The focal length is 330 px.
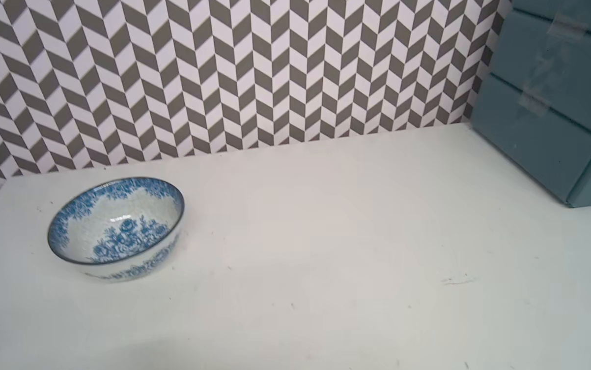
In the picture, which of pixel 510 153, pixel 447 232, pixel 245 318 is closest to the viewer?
pixel 245 318

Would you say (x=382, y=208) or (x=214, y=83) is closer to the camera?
(x=382, y=208)

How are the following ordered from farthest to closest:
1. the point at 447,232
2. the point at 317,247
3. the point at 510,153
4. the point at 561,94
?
1. the point at 510,153
2. the point at 561,94
3. the point at 447,232
4. the point at 317,247

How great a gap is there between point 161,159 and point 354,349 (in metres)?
0.370

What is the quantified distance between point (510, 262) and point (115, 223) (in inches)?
16.44

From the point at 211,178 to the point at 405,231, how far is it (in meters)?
0.253

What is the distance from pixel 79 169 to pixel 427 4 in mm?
531

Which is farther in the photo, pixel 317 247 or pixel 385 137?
pixel 385 137

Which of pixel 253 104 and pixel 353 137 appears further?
pixel 353 137

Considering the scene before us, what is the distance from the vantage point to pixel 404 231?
0.380 m

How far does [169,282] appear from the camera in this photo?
304 mm

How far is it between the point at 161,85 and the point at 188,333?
12.31 inches

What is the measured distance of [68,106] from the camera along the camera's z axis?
0.414 m

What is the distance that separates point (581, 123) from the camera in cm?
41.2

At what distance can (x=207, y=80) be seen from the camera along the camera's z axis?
454mm

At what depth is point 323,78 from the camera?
0.501 metres

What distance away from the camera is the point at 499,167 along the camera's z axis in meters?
0.496

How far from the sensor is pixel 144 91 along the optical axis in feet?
1.428

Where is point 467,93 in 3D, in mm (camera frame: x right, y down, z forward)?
(267, -132, 578)

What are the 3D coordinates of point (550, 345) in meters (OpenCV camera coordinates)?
(0.202, 0.121, 0.280)

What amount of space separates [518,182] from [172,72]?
1.531ft

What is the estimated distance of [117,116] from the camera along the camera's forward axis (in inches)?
17.29

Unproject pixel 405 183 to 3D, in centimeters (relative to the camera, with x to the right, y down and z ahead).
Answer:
(14.1, 0.1, 45.7)
